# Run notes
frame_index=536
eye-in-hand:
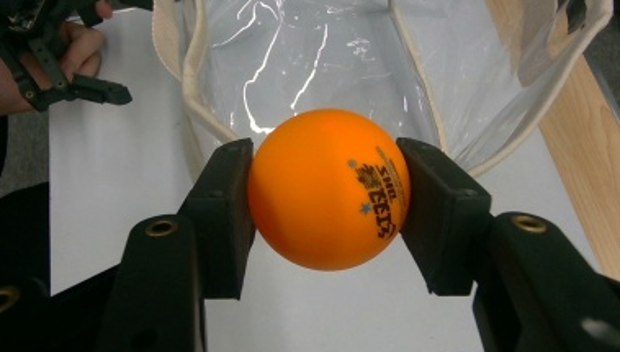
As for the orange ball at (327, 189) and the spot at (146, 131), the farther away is the spot at (146, 131).
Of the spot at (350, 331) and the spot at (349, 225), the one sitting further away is the spot at (350, 331).
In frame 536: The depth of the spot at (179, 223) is 7.4 centimetres.
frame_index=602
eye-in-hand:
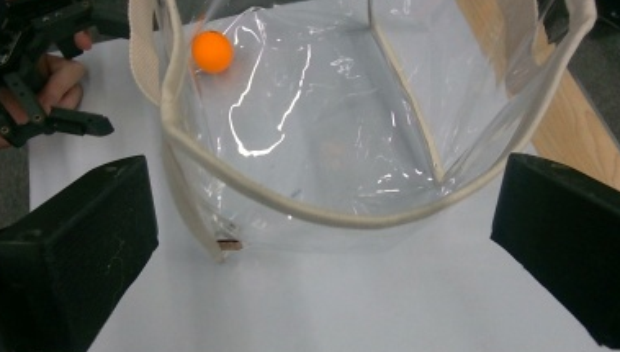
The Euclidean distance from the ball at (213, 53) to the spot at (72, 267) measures 31.8 centimetres.
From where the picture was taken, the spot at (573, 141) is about 38.6 centimetres away.
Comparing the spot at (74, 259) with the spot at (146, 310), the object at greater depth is the spot at (146, 310).
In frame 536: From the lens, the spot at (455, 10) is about 40.2 centimetres away.
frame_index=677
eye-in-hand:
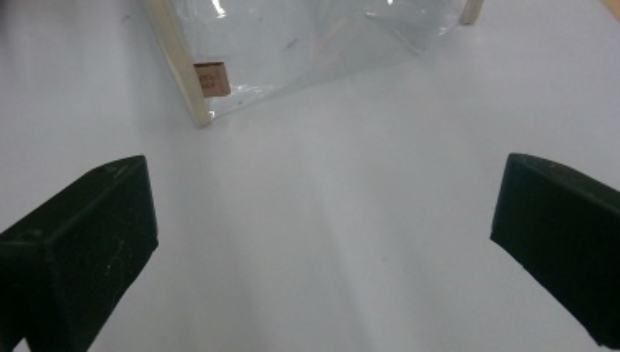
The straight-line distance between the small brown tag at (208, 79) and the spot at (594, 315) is 20.4 centimetres.
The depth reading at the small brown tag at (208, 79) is 21.4 centimetres.
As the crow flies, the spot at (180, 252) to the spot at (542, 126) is 26.1 centimetres.
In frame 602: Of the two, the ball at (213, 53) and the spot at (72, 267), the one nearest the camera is the spot at (72, 267).
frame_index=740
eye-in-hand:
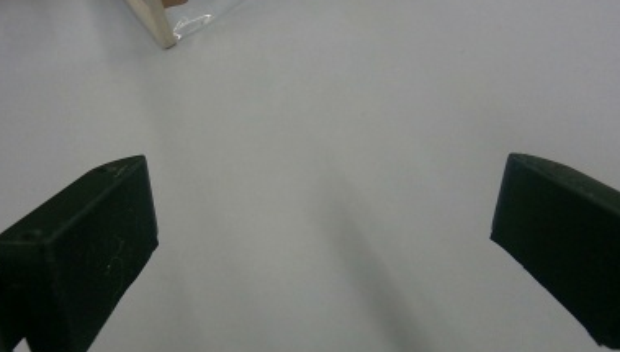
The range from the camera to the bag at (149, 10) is 23.2 centimetres.
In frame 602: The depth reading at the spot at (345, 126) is 36.2 centimetres.
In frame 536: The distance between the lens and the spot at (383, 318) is 31.3 centimetres.
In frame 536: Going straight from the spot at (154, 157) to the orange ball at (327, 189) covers 30.8 centimetres.
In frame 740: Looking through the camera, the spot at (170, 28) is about 24.7 centimetres away.
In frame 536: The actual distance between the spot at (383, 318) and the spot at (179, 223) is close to 28.0 centimetres.
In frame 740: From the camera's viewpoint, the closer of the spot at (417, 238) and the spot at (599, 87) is the spot at (417, 238).
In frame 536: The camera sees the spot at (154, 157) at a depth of 34.8 centimetres.
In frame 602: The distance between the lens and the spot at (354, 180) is 34.4 centimetres.
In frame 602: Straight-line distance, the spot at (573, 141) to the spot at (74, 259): 46.1 centimetres.
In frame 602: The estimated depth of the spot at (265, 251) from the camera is 32.0 centimetres.
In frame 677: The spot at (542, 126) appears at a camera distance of 25.3 centimetres.
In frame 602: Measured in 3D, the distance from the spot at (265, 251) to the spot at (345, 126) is 14.6 centimetres.
